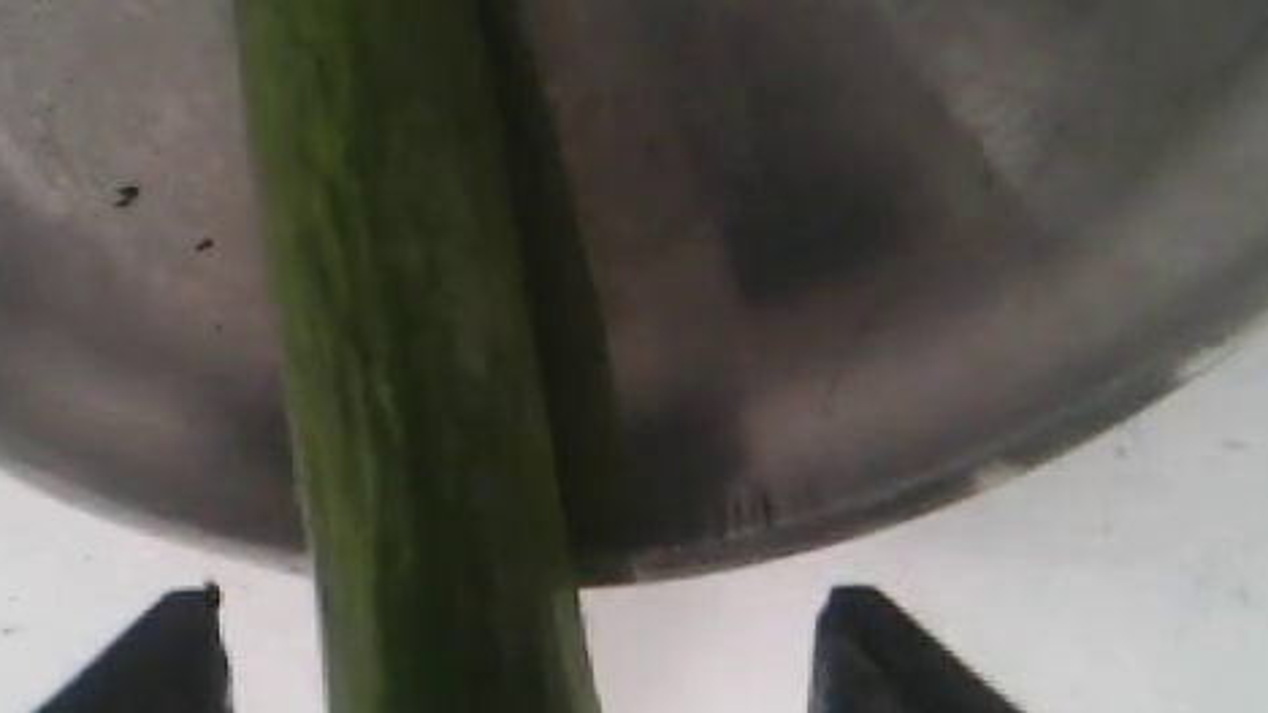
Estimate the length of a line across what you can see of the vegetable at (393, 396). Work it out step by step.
Real span ≈ 3.1 cm
Edges: (289, 414), (540, 372)
Span in pixels = √((540 − 289)² + (414 − 372)²) = 254 px
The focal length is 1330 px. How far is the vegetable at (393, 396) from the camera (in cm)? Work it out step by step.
Distance from the camera = focal length × real span / span in pixels = 1330 × 3.1 / 254 = 16.2 cm
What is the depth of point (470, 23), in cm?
15.9
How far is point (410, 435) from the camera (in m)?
0.152
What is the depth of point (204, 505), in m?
0.184
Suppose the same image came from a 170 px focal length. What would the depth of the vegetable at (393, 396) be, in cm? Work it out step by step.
Distance from the camera = focal length × real span / span in pixels = 170 × 3.1 / 254 = 2.1 cm
